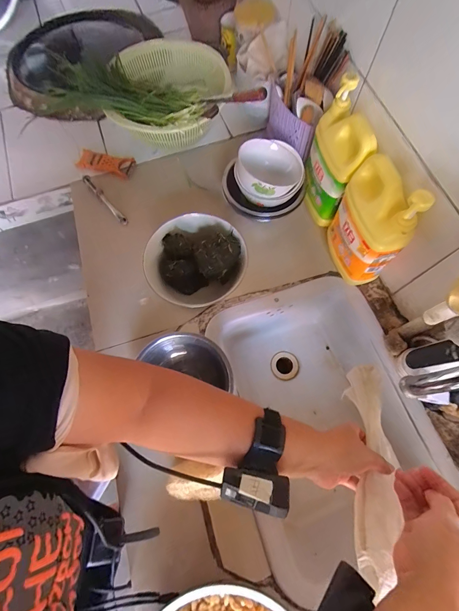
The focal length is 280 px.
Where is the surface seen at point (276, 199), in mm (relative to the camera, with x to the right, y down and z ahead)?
(97, -220, 585)

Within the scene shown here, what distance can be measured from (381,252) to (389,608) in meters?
0.423

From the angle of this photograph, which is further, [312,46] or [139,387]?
[312,46]

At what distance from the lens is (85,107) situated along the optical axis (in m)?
0.721

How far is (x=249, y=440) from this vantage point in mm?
308

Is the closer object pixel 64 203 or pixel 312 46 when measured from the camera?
pixel 312 46

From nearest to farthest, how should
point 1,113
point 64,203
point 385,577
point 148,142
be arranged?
point 385,577
point 148,142
point 64,203
point 1,113

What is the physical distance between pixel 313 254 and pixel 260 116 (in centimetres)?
39.6

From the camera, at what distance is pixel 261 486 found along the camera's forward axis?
28.4 cm

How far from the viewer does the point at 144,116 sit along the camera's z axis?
2.116 feet

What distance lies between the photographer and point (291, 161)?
578 millimetres

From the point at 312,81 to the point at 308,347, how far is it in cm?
56.2

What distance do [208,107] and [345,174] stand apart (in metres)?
0.341

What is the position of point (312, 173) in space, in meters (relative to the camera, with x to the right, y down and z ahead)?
(0.170, -0.271, 0.580)

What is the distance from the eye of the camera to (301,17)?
0.621 meters

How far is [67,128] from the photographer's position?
1.142 meters

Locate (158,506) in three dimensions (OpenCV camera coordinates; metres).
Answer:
(-0.123, 0.348, 0.489)

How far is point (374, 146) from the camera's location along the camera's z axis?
17.73 inches

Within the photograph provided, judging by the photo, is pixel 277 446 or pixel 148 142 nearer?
pixel 277 446

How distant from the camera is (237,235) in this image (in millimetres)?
543

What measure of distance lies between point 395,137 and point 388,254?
0.592 feet

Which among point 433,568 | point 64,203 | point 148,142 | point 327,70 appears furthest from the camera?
point 64,203

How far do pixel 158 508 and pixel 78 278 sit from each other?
3.107ft
